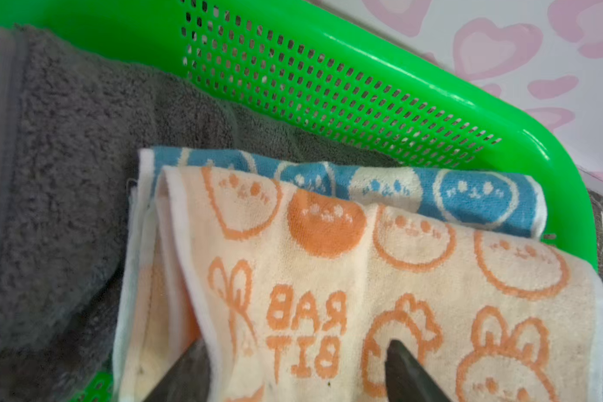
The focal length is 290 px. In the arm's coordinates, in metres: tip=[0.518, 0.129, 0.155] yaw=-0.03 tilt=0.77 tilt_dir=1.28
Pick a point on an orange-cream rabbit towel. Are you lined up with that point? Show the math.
Orange-cream rabbit towel: pixel (312, 276)
Going straight down, the gripper lands at: (261, 327)
Gap right in the picture ≈ 0.028 m
Gap up in the picture ≈ 0.025 m
Picture right, in the arm's axes = (cos(yaw), sin(yaw)) = (cos(-0.03), sin(-0.03)) = (1.000, -0.030)
Picture up, in the arm's axes = (-sin(yaw), cos(yaw)) = (0.030, 1.000)
Move = gap right * picture right + gap up * picture up = 0.028 * (1.000, -0.030) + 0.025 * (0.030, 1.000) = (0.029, 0.024) m
Goal = tip + move = (0.518, 0.129) + (0.029, 0.024) = (0.547, 0.153) m
Distance to move = sqrt(0.029^2 + 0.024^2) = 0.038 m
Lined up (within 0.02 m)? 0.038 >= 0.02, so no
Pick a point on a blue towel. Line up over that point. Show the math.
Blue towel: pixel (488, 200)
Going straight down, the gripper lands at: (261, 327)
Gap right in the picture ≈ 0.140 m
Gap up in the picture ≈ 0.068 m
Picture right, in the arm's axes = (cos(yaw), sin(yaw)) = (cos(-0.03), sin(-0.03)) = (1.000, -0.030)
Picture up, in the arm's axes = (-sin(yaw), cos(yaw)) = (0.030, 1.000)
Move = gap right * picture right + gap up * picture up = 0.140 * (1.000, -0.030) + 0.068 * (0.030, 1.000) = (0.142, 0.064) m
Goal = tip + move = (0.518, 0.129) + (0.142, 0.064) = (0.660, 0.193) m
Distance to move = sqrt(0.142^2 + 0.064^2) = 0.156 m
Already lined up (within 0.02 m)? 0.156 >= 0.02, so no
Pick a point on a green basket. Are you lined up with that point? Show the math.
Green basket: pixel (143, 1)
Going straight down, the gripper lands at: (261, 327)
Gap right in the picture ≈ -0.078 m
Gap up in the picture ≈ 0.177 m
Picture right, in the arm's axes = (cos(yaw), sin(yaw)) = (cos(-0.03), sin(-0.03)) = (1.000, -0.030)
Picture up, in the arm's axes = (-sin(yaw), cos(yaw)) = (0.030, 1.000)
Move = gap right * picture right + gap up * picture up = -0.078 * (1.000, -0.030) + 0.177 * (0.030, 1.000) = (-0.073, 0.179) m
Goal = tip + move = (0.518, 0.129) + (-0.073, 0.179) = (0.445, 0.308) m
Distance to move = sqrt((-0.073)^2 + 0.179^2) = 0.193 m
Lined up (within 0.02 m)? 0.193 >= 0.02, so no
